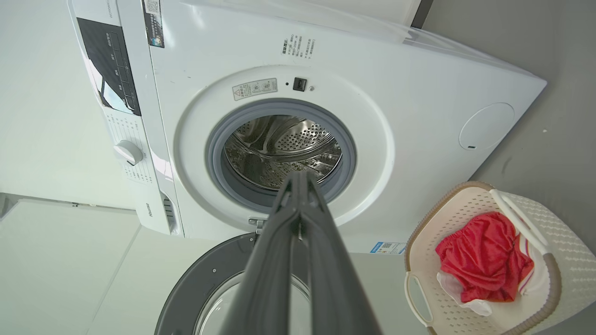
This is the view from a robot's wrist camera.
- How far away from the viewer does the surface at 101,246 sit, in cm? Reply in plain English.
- The distance from the camera to the surface at 101,246 is 108.5 cm.
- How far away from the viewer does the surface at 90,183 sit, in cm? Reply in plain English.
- The distance from the camera to the surface at 90,183 is 120.6 cm.
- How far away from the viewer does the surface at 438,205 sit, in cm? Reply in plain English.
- The distance from the camera to the surface at 438,205 is 48.9 cm.
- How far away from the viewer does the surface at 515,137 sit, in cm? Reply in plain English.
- The distance from the camera to the surface at 515,137 is 48.9 cm.
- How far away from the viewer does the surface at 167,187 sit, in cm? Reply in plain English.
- The distance from the camera to the surface at 167,187 is 56.4 cm.
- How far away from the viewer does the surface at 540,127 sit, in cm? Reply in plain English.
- The distance from the camera to the surface at 540,127 is 44.0 cm.
